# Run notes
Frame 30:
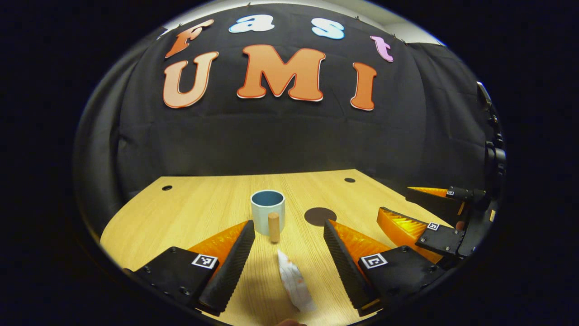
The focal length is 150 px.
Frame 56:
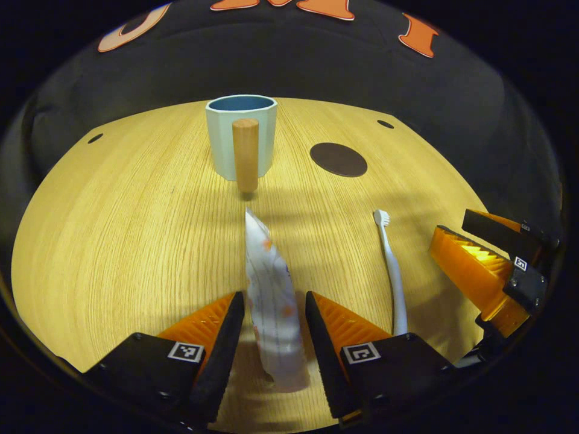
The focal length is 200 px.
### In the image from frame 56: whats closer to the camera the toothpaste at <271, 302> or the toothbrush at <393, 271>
The toothpaste

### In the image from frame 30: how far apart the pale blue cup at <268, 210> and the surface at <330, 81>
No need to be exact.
583 millimetres

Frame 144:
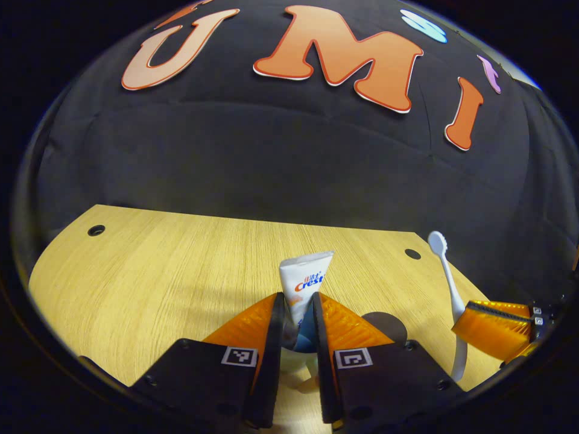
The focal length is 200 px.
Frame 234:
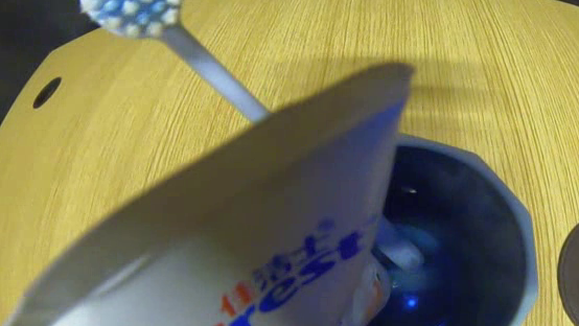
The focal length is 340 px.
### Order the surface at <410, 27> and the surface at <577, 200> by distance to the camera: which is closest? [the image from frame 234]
The surface at <577, 200>

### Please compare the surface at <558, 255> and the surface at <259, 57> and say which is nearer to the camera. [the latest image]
The surface at <558, 255>

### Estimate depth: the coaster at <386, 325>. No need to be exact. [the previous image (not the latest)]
222 millimetres

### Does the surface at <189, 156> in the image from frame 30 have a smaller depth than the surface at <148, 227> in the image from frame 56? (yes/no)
No

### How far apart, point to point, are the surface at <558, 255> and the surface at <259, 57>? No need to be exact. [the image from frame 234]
316 millimetres

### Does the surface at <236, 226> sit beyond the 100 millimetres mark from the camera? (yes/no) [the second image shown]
Yes

